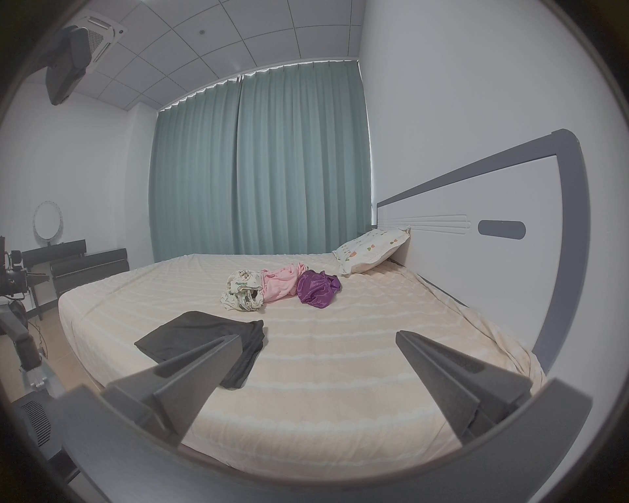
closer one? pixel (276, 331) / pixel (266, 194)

pixel (276, 331)

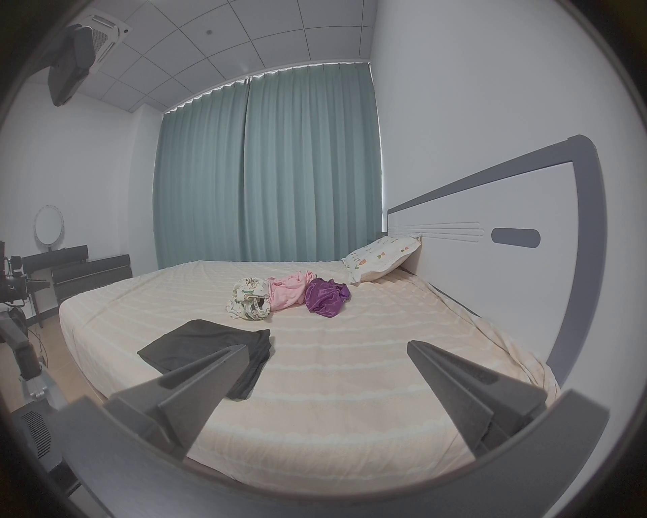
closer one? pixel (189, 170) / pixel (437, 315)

pixel (437, 315)

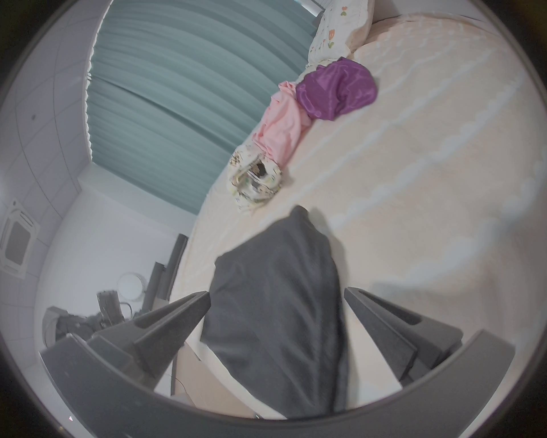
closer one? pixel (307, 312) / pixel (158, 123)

pixel (307, 312)

